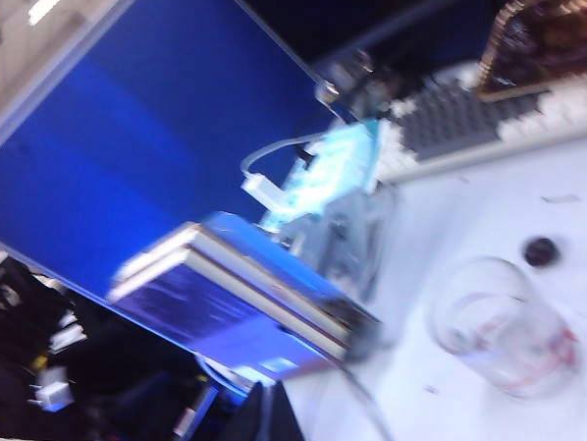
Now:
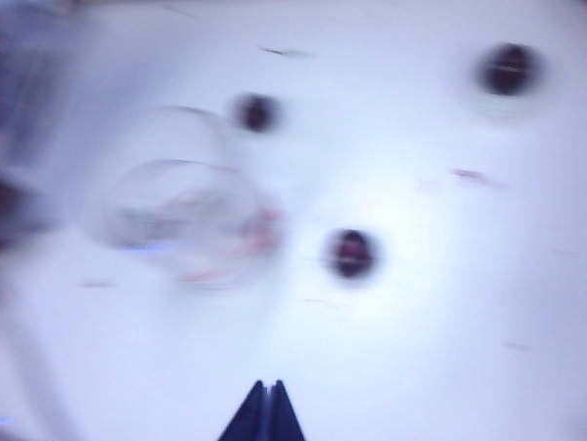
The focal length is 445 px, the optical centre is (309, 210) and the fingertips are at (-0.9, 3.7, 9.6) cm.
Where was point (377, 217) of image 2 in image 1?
out of view
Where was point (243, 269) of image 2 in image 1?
[550, 382]
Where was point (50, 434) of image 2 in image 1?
out of view
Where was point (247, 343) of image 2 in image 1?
out of view
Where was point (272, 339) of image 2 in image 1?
out of view
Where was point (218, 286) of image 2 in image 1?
[529, 396]
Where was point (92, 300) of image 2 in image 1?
[428, 402]
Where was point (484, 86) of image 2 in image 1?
out of view
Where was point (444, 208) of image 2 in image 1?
out of view
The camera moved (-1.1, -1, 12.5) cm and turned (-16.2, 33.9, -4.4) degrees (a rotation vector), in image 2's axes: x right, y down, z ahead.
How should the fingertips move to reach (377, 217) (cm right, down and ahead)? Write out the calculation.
Match in image 1: out of view, so can't triangulate
Estimated depth ≈ 27.8 cm
Right of the camera = (x - centre x) * depth / focal length = (377 - 309) * 27.8 / 445 = 4.2 cm
Down from the camera = (y - centre y) * depth / focal length = (217 - 210) * 27.8 / 445 = 0.4 cm
Offset = (right, down, depth) - fingertips = (4.2, 0.4, 27.8) - (-0.9, 3.7, 9.6) = (5.1, -3.3, 18.2) cm
Would the fingertips close on that exact spot? no
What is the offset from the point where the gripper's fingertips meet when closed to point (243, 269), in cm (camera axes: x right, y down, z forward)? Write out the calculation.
Match in image 1: (550, 382)
Lens distortion: small
Corrected for the turn = (550, 382) rotated by (16.2, -33.9, 4.4) degrees = (253, 240)
Parallax in y = 240 - 269 = -29 px
Pixels from centre = 240 - 210 = 30 px
Depth = (focal length * move down - pixels from centre * move ahead) / parallax = (445 * (-1) - 30 * 12.5) / (-29) = (-445 - 375) / (-29) = -820 / (-29) = 28.3 cm
Right of the camera = (x - centre x) * depth / focal length = (243 - 309) * 28.3 / 445 = -4.2 cm
Down from the camera = (y - centre y) * depth / focal length = (269 - 210) * 28.3 / 445 = 3.8 cm
Offset = (right, down, depth) - fingertips = (-4.2, 3.8, 28.3) - (-0.9, 3.7, 9.6) = (-3.3, 0.1, 18.7) cm
Would the fingertips close on that exact spot? no
